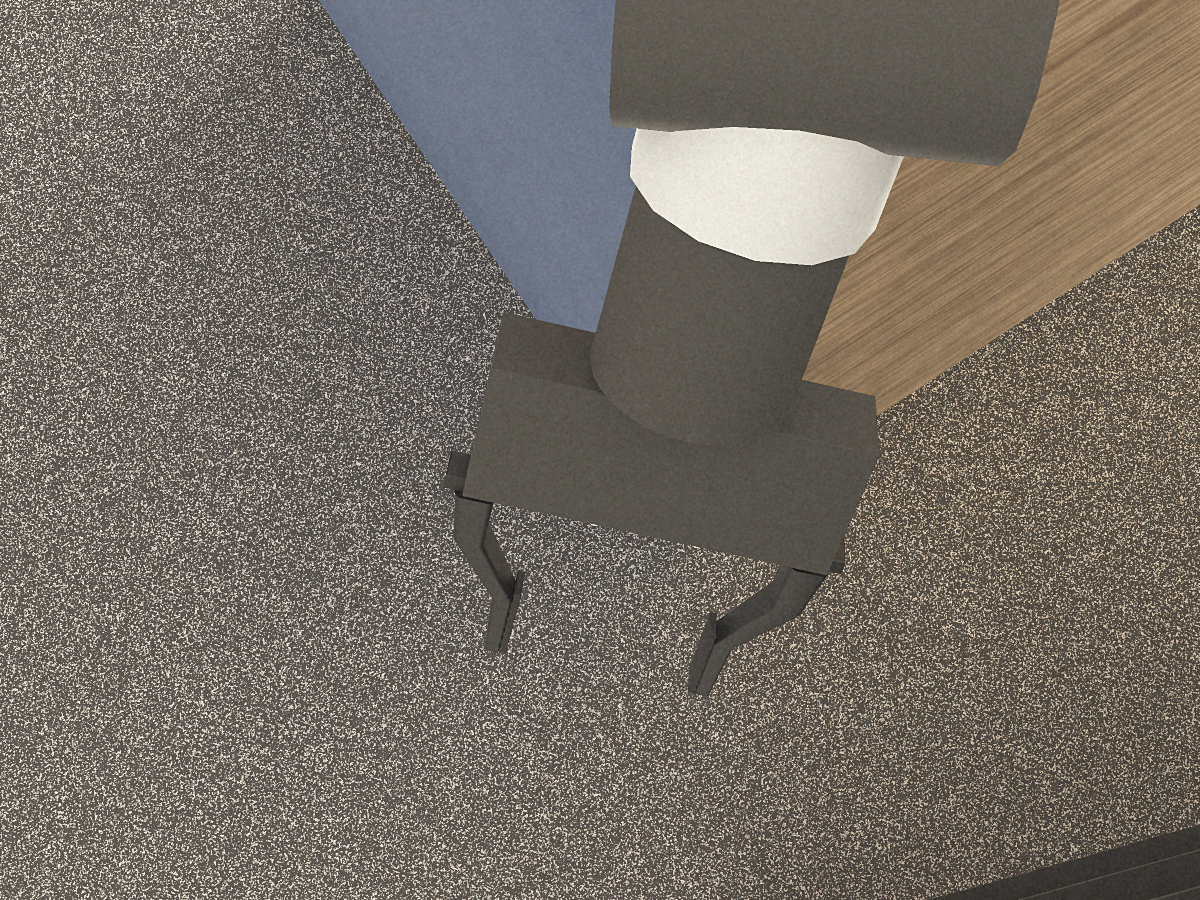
The depth of the point at [819, 169] is 17.3 inches.
The point at [755, 577] appears at a camera distance of 72.1 inches.
The direct distance between the point at [743, 79] and the point at [819, 169] works out to 1.5 inches.
The depth of the point at [683, 506] is 21.4 inches.
The depth of the point at [743, 79] is 16.2 inches.
Relative to the camera, the point at [549, 861] sits at a depth of 69.5 inches.
